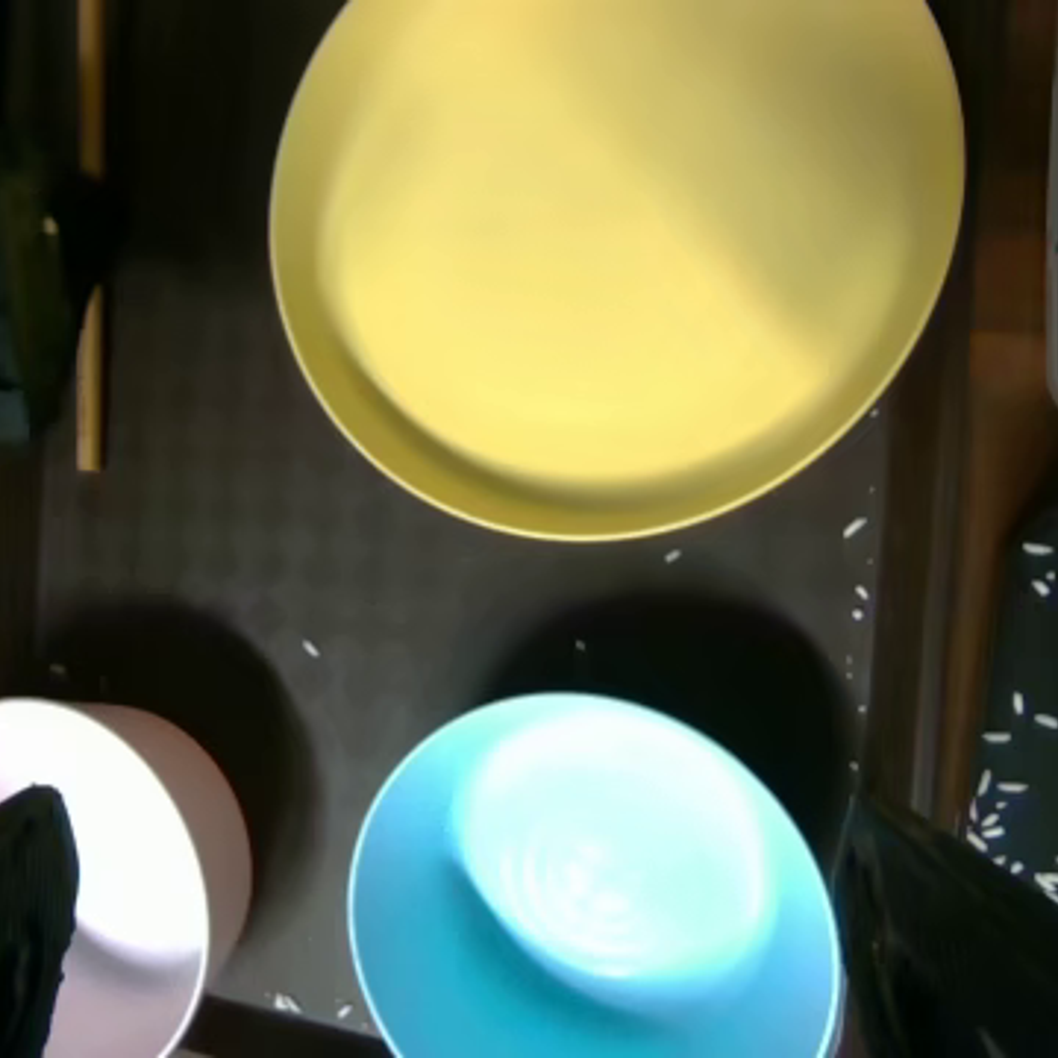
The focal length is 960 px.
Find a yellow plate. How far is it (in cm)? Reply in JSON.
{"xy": [618, 192], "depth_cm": 27.1}
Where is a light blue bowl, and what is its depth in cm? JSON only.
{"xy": [592, 906], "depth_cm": 27.4}
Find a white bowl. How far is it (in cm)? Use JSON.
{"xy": [174, 809], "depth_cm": 26.4}
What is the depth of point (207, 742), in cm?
31.5
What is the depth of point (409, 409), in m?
0.289
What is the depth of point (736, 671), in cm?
26.2
